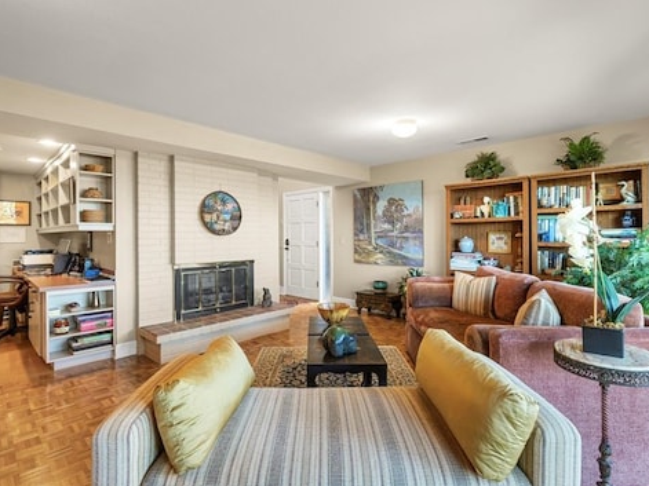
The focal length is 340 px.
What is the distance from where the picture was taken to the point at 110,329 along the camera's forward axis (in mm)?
3436

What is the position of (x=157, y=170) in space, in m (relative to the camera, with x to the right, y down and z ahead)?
(-1.79, -0.79, 3.63)

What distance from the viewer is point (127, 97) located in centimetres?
267

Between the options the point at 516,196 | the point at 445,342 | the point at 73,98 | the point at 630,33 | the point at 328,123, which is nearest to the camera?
the point at 445,342

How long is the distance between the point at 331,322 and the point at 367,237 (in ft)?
9.96

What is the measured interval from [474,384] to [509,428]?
0.17m

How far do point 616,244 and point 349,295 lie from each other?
12.2ft

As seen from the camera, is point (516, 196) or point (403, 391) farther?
point (516, 196)

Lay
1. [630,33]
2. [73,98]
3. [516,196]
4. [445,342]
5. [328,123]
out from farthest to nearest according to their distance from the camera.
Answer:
[516,196], [328,123], [73,98], [630,33], [445,342]

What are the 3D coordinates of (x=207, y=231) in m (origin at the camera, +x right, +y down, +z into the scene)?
(-1.37, -0.13, 3.98)

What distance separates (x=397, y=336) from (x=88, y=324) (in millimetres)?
3279

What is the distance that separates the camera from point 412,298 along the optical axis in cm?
356

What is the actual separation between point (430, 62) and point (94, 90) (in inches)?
96.2

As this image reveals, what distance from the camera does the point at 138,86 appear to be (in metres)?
2.47

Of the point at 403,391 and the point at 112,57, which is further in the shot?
the point at 112,57

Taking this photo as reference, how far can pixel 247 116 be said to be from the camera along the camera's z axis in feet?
10.2

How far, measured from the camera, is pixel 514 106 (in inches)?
114

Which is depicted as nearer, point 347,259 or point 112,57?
point 112,57

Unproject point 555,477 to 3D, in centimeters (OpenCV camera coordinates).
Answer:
(70, 70, 102)

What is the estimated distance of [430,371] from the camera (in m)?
1.50

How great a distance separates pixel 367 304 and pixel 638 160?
3567mm

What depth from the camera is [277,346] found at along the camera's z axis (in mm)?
3764

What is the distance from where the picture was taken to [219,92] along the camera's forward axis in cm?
261
